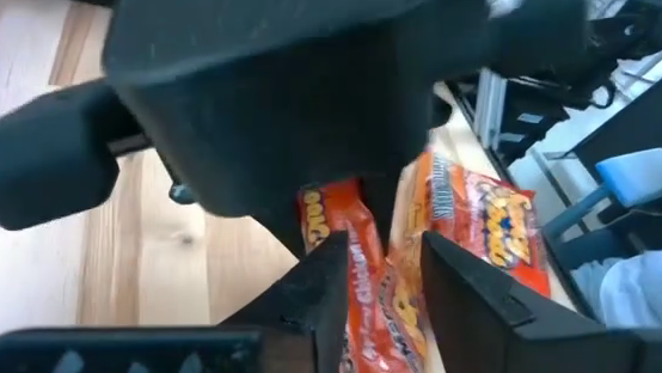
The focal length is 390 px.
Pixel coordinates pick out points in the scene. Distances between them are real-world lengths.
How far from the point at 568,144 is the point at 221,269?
94.49 inches

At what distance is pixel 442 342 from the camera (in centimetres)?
8.7

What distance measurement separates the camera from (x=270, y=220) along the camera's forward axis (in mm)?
147

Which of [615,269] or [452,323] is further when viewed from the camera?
[615,269]

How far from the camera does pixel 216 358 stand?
0.037m

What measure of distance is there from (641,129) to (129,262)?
7.314ft

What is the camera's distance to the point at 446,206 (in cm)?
25.5

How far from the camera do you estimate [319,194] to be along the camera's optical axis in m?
0.140

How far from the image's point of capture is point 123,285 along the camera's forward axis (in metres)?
0.191

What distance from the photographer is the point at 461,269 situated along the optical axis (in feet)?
0.258

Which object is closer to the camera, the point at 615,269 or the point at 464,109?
the point at 464,109

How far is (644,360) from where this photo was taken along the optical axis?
34mm

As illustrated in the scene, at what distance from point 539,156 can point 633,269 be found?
140.5 centimetres

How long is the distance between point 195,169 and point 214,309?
153 mm

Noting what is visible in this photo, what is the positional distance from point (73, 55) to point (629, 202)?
82.1 cm

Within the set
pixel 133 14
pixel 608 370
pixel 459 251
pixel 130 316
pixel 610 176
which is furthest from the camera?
pixel 610 176

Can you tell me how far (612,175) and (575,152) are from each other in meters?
1.658

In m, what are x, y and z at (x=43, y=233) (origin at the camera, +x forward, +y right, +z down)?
(0.191, -0.137, 0.022)

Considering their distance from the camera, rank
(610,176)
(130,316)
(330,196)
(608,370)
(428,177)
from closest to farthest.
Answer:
(608,370)
(330,196)
(130,316)
(428,177)
(610,176)

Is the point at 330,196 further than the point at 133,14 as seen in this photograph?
Yes

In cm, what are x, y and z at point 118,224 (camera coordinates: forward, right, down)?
(20.7, -11.0, 2.0)

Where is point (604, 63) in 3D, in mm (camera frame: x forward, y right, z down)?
(493, 366, -164)

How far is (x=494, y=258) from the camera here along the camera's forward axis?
0.246m
